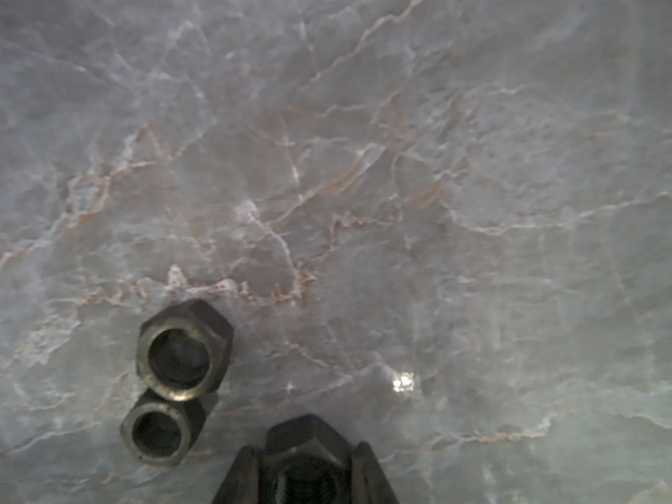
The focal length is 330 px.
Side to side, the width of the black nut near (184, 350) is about 2 cm.
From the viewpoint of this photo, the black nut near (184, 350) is 9 cm away.
